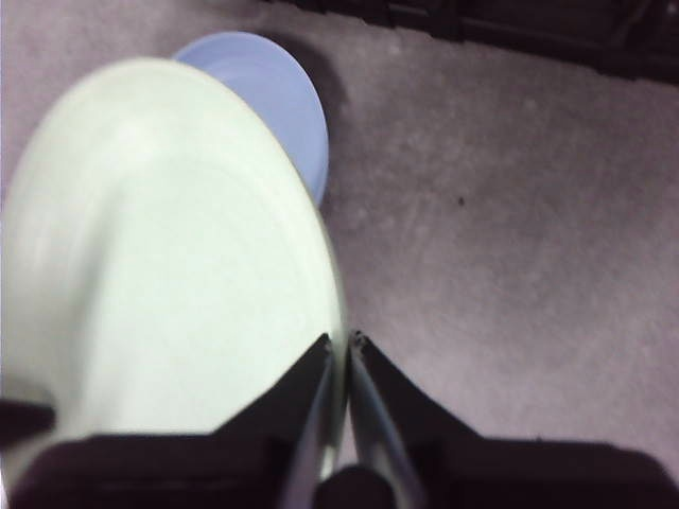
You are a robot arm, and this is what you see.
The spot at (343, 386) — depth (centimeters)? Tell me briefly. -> The spot at (343, 386) appears at a camera distance of 12.2cm.
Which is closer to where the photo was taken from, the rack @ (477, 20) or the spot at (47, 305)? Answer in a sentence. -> Between the spot at (47, 305) and the rack @ (477, 20), the nearer to the camera turns out to be the spot at (47, 305).
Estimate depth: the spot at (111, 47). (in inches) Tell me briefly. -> The camera is separated from the spot at (111, 47) by 18.7in.
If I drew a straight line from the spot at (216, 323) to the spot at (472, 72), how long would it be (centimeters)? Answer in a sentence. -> The spot at (472, 72) lies at a distance from the spot at (216, 323) of about 26.1cm.
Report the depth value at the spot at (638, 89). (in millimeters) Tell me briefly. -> The spot at (638, 89) sits 299mm from the camera.
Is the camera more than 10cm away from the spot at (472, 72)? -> Yep.
